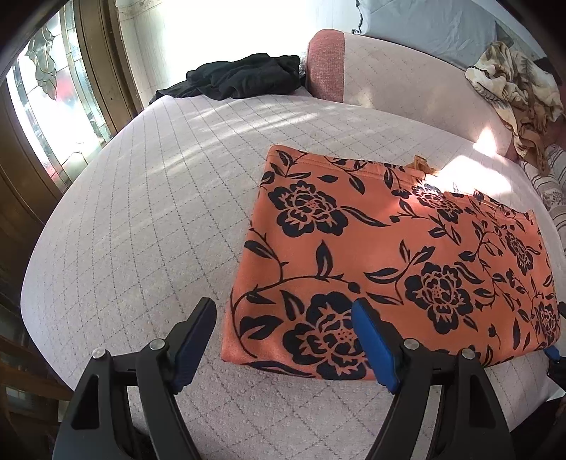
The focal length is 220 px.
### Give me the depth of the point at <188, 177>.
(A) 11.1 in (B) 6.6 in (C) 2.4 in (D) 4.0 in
A

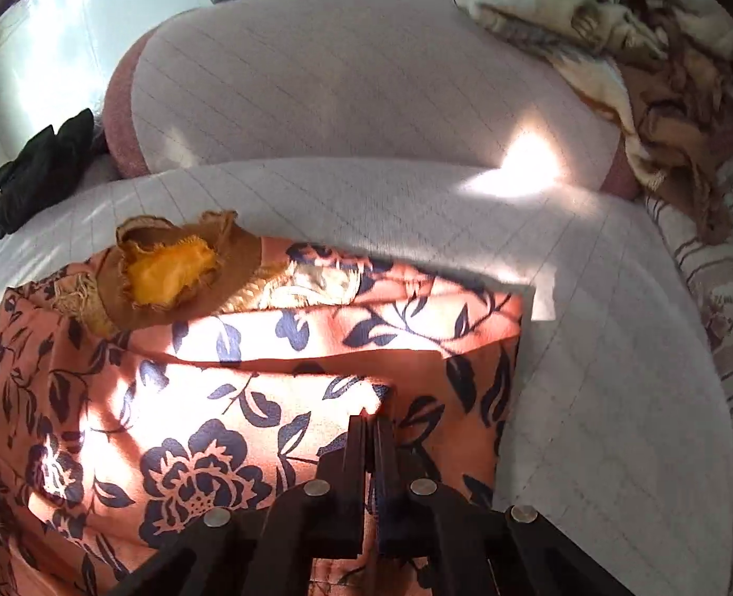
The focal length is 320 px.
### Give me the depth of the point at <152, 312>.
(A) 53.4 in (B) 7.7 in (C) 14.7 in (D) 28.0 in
B

